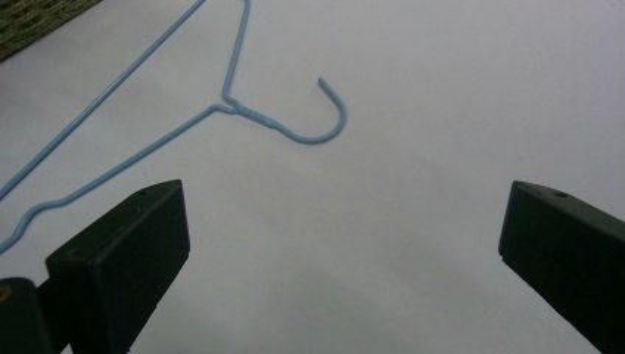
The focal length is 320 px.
[INFO] measured depth of the point at (450, 310): 177 mm
[INFO] Euclidean the point at (156, 220)–the point at (541, 39): 320 mm
[INFO] depth margin the point at (202, 226) over the point at (109, 257): 152 mm
[INFO] the point at (267, 337) camera range: 179 mm
[INFO] the point at (245, 109) vs the point at (156, 220) farther: the point at (245, 109)
